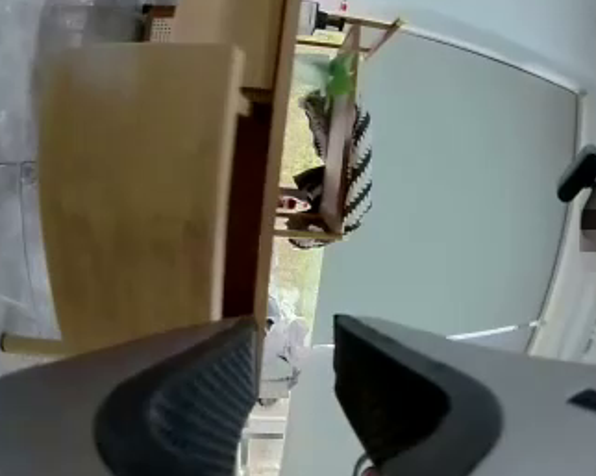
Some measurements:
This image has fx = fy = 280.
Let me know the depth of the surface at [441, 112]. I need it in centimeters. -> roughly 127 centimeters
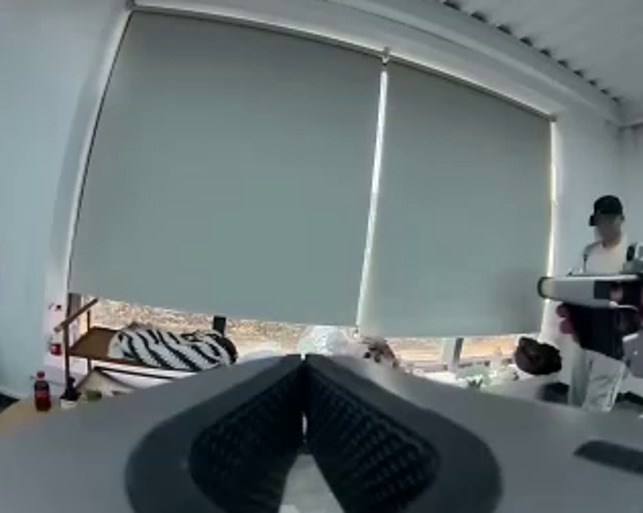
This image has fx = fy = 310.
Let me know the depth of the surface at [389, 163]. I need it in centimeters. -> roughly 189 centimeters
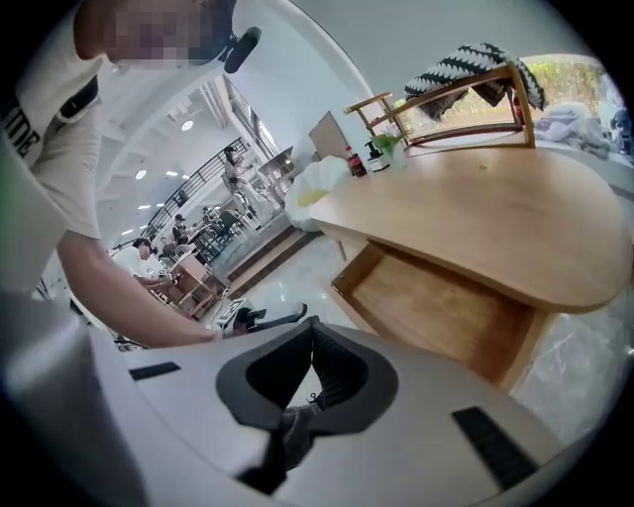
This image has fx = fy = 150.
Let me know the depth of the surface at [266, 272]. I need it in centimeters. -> roughly 162 centimeters
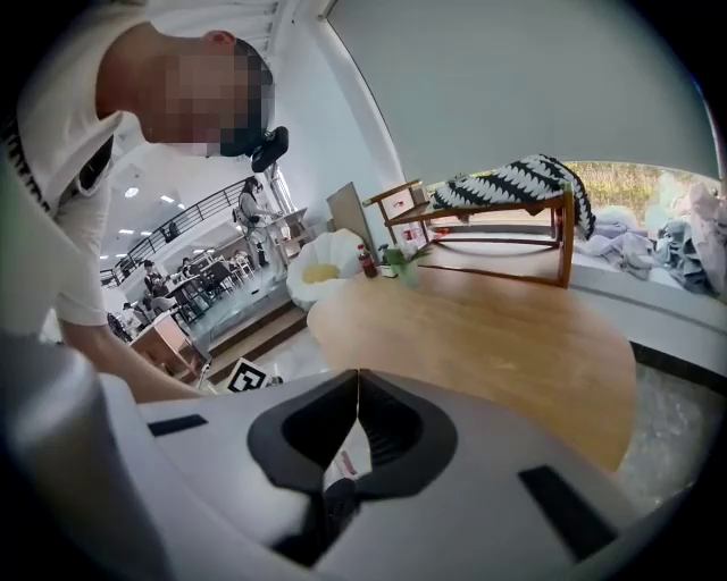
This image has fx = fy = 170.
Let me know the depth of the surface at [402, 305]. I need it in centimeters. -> roughly 52 centimeters
